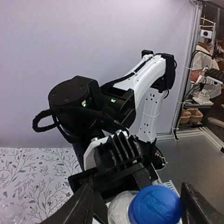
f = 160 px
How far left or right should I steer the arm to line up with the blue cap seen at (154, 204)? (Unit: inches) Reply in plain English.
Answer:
I'd say 0.4 inches right.
